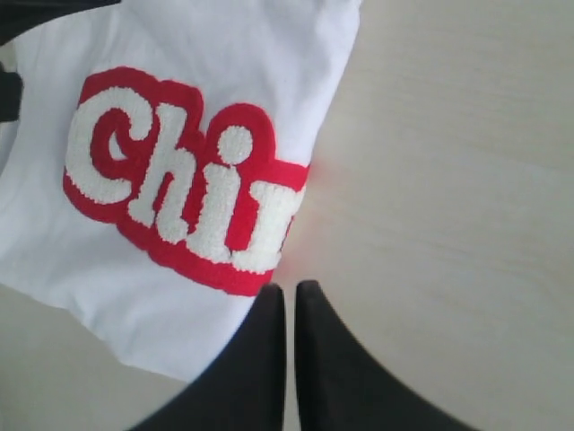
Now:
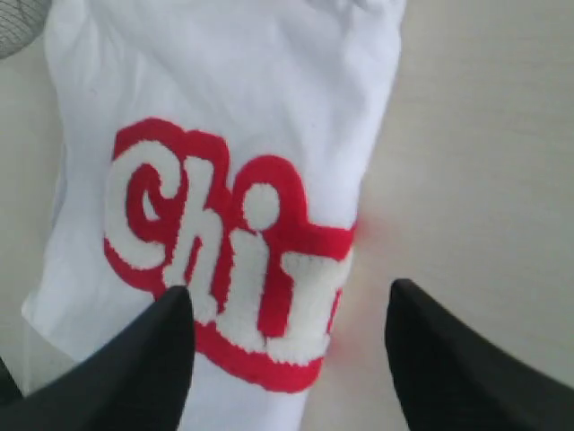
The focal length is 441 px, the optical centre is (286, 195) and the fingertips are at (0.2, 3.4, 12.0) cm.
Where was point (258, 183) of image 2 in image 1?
[233, 126]
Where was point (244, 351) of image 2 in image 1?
[211, 262]
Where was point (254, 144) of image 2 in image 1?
[229, 93]
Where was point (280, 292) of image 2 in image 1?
[247, 214]
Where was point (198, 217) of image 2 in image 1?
[170, 156]
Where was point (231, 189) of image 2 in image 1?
[205, 131]
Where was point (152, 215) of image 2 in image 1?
[120, 155]
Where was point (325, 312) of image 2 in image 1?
[281, 233]
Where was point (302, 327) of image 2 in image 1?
[263, 242]
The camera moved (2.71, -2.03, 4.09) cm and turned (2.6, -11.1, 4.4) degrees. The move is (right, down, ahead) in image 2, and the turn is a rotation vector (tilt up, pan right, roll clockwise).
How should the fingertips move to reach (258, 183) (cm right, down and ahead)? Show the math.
Same point in image 1: (233, 126)
Lens distortion: small
With the camera's turn undone = (233, 126) rotated by (-2.6, 11.1, -4.4) degrees = (314, 148)
Shift in x = 314 - 258 = 56 px
Pixels from centre = 314 - 286 = 28 px
Depth = (focal length · move right - pixels from centre · move ahead) / shift = (441 · 2.71 - 28 · 4.09) / 56 = (1195.11 - 114.52) / 56 = 1080.59 / 56 = 19.3 cm
Right of the camera = (x - centre x) · depth / focal length = (258 - 286) · 19.3 / 441 = -1.2 cm
Down from the camera = (y - centre y) · depth / focal length = (183 - 195) · 19.3 / 441 = -0.5 cm
From the fingertips = (right, down, depth) - fingertips = (-1.2, -0.5, 19.3) - (0.2, 3.4, 12.0) = (-1.4, -3.9, 7.3) cm
If I closed now, would that point be between the fingertips? no
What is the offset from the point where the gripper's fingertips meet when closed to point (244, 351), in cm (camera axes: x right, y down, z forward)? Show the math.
Same point in image 1: (211, 262)
Lens distortion: small
With the camera's turn undone = (211, 262) rotated by (-2.6, 11.1, -4.4) degrees = (303, 284)
Shift in y = 284 - 351 = -67 px
Pixels from centre = 284 - 195 = 89 px
Depth = (focal length · move down - pixels from centre · move ahead) / shift = (441 · (-2.03) - 89 · 4.09) / (-67) = (-895.23 - 364.01) / (-67) = -1259.24 / (-67) = 18.8 cm
Right of the camera = (x - centre x) · depth / focal length = (244 - 286) · 18.8 / 441 = -1.8 cm
Down from the camera = (y - centre y) · depth / focal length = (351 - 195) · 18.8 / 441 = 6.7 cm
From the fingertips = (right, down, depth) - fingertips = (-1.8, 6.7, 18.8) - (0.2, 3.4, 12.0) = (-2.0, 3.3, 6.8) cm
If I closed now, would that point be between the fingertips? no
